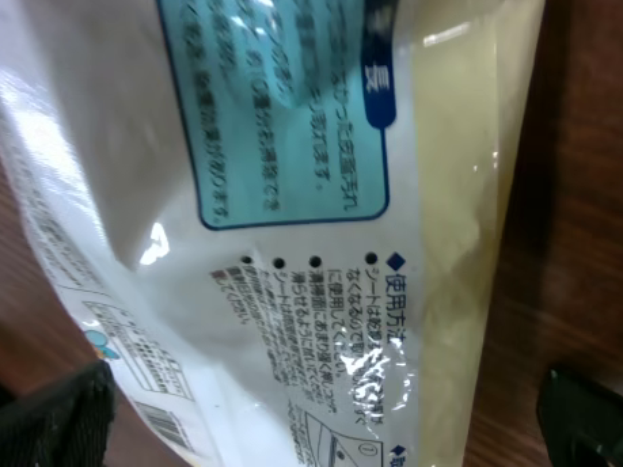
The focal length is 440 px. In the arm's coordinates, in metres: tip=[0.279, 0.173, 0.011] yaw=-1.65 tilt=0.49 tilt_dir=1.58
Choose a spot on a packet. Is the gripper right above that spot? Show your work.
Packet: at (254, 128)
Spot straight below the gripper: (326, 382)
Gap right in the picture ≈ -0.008 m
Gap up in the picture ≈ 0.057 m
Picture right, in the arm's axes = (cos(yaw), sin(yaw)) = (cos(-1.65), sin(-1.65)) = (-0.079, -0.997)
Picture up, in the arm's axes = (-sin(yaw), cos(yaw)) = (0.997, -0.079)
Move = gap right × picture right + gap up × picture up = -0.008 × (-0.079, -0.997) + 0.057 × (0.997, -0.079) = (0.057, 0.003) m
New position = tip + move = (0.279, 0.173) + (0.057, 0.003) = (0.336, 0.176) m
Length of the move = √(0.057² + 0.003²) = 0.057 m
Lined up (within 0.02 m)? 0.057 ≥ 0.02, so no
